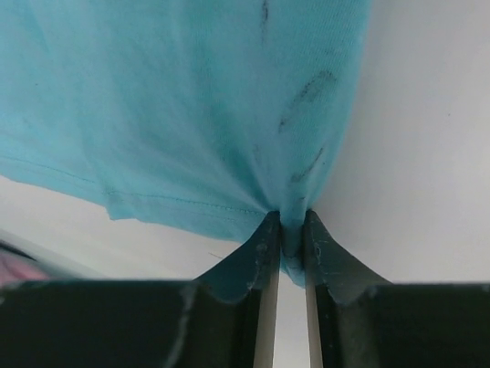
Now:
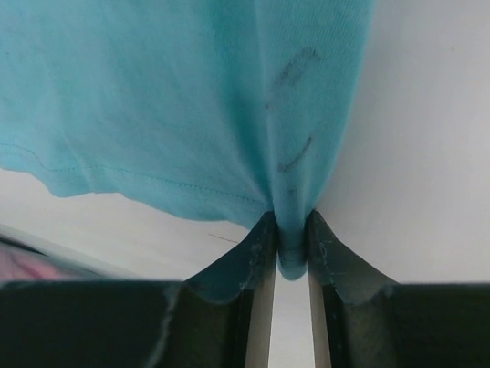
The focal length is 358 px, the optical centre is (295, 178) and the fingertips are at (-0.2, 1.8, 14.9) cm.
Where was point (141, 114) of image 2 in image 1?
[148, 143]
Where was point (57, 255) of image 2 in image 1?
[49, 261]
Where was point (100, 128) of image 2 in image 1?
[114, 155]
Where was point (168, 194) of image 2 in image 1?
[179, 212]
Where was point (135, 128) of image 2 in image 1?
[144, 155]
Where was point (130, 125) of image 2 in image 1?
[140, 153]
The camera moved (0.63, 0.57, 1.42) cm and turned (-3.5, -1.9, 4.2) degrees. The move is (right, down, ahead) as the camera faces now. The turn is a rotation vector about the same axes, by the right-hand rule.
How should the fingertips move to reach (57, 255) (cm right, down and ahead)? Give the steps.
In image 1: (49, 261)
Lens distortion: small
Corrected for the turn = (49, 261) rotated by (3.5, 1.9, -4.2) degrees = (75, 253)
Parallax in x = 75 - 57 = 18 px
Pixels from centre = 75 - 295 = -220 px
Depth = (focal length * move right - pixels from centre * move ahead) / parallax = (358 * 0.63 - (-220) * 1.42) / 18 = (225.54 - (-312.4)) / 18 = 537.94 / 18 = 29.9 cm
Right of the camera ≈ -20.1 cm
Down from the camera ≈ 6.5 cm
Offset = (right, down, depth) - fingertips = (-20.1, 6.5, 29.9) - (-0.2, 1.8, 14.9) = (-19.9, 4.7, 15.0) cm
Would closing now pinch that exact spot? no
